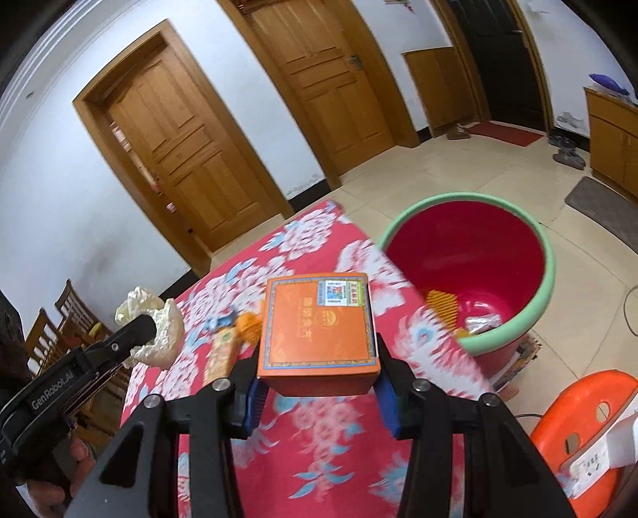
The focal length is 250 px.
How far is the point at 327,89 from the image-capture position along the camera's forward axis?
1.626m

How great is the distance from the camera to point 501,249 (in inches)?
12.32

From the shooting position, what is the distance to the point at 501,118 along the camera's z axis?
1611mm

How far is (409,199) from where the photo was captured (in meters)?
1.356

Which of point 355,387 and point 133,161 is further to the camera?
point 133,161

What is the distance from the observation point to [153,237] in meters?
1.622

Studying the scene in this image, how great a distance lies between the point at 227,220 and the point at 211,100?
3.531ft

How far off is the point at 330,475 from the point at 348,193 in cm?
180.7

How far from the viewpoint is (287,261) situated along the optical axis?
15.38 inches

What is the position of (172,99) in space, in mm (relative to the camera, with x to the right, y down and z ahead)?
(-1168, -1406, 1288)

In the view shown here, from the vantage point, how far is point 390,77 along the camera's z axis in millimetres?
1469

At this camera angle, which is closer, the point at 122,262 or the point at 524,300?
the point at 524,300

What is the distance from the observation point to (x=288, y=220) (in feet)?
6.215

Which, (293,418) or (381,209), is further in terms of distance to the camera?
(381,209)

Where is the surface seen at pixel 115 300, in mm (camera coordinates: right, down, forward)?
(-1956, 220, 1725)

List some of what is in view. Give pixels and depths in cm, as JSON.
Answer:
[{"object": "red bin", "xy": [479, 255], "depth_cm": 36.3}, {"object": "orange box", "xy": [315, 326], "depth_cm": 8.7}]

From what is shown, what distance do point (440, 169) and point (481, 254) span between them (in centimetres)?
141.5

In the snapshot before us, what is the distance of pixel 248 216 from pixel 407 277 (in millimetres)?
1898
